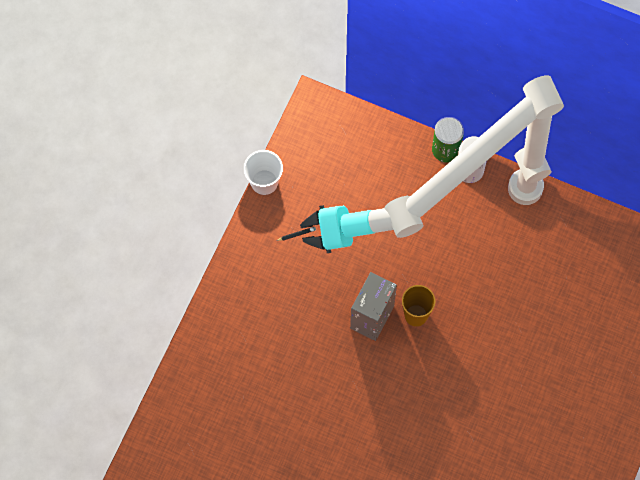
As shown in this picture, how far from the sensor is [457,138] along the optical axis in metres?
3.911

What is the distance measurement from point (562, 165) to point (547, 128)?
3.604 ft

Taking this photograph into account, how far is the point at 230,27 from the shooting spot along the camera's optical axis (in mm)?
5154

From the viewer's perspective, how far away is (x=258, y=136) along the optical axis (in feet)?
16.540

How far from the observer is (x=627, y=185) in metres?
4.619

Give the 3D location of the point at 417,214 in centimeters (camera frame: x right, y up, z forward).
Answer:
(19.9, 5.2, 355.8)

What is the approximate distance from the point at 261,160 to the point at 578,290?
77.5 centimetres

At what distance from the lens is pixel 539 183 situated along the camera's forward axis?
3.968 meters

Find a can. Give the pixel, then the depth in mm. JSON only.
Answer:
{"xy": [447, 139], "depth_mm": 3910}

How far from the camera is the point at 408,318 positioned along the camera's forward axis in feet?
12.596

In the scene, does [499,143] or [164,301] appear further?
[164,301]

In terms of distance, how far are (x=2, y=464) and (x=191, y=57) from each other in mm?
1304

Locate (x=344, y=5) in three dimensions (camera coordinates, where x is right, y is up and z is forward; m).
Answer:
(0.073, 0.696, 5.176)

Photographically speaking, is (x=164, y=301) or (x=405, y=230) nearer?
(x=405, y=230)

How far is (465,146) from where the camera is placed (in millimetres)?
3891

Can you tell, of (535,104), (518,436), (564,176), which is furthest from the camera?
(564,176)

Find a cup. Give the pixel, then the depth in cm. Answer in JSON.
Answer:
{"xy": [417, 304], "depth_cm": 390.2}

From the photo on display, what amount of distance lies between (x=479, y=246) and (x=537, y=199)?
17.3 cm

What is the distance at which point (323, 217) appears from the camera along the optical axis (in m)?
3.637
